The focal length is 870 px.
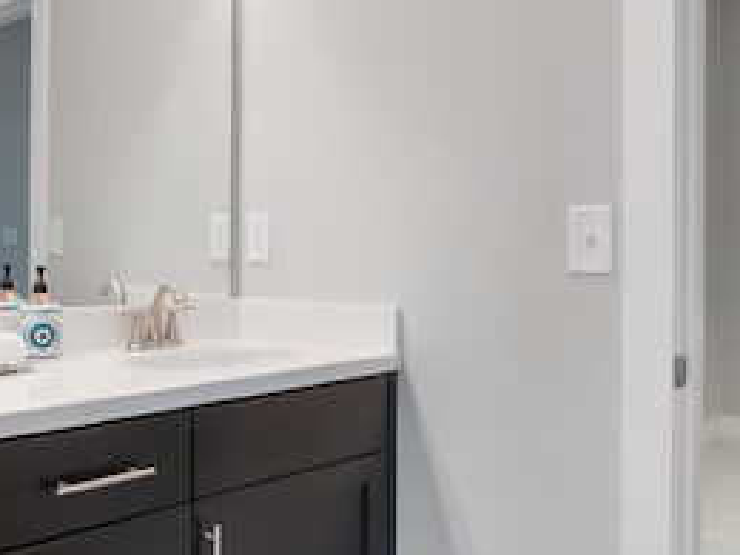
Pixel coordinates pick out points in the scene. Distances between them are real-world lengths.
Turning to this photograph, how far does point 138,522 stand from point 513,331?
81 centimetres

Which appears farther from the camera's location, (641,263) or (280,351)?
(280,351)

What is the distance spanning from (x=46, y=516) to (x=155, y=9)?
1.36m

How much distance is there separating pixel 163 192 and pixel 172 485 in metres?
0.92

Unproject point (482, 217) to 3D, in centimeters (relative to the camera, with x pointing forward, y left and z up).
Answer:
(181, -22, 13)

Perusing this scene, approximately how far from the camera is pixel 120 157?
2.11 meters

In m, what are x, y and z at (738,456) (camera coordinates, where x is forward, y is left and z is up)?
(4.66, -1.84, -0.89)

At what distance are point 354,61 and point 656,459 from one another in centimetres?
104

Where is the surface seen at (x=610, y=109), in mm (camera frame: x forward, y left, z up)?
(1623, -435, 312)

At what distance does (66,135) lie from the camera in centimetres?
198

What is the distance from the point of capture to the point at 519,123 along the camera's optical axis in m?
1.74

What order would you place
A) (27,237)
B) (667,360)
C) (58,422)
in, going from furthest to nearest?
1. (27,237)
2. (667,360)
3. (58,422)

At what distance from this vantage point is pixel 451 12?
1.83 meters

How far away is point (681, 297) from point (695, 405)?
21 cm

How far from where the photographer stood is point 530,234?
5.71ft

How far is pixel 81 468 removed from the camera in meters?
1.32

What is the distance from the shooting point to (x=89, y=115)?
80.3 inches

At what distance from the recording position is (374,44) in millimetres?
1945

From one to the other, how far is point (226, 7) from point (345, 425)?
1119 mm

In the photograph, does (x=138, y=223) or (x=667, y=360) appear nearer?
(x=667, y=360)

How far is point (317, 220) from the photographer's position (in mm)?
2084

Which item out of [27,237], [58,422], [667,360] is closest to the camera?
[58,422]

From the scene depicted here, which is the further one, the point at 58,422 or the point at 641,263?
the point at 641,263
